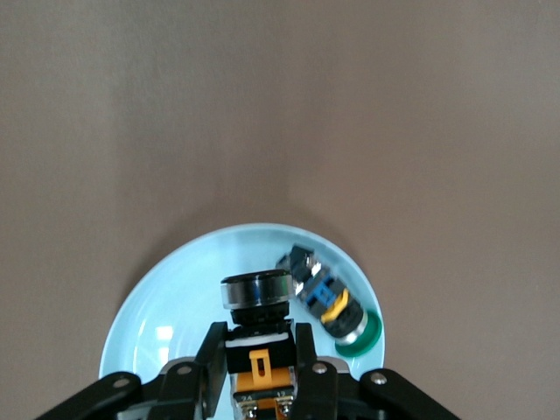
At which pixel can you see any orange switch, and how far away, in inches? [256, 302], 6 inches
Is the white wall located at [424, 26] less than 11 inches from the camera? White wall not found.
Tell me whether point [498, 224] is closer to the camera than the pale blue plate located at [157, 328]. No.
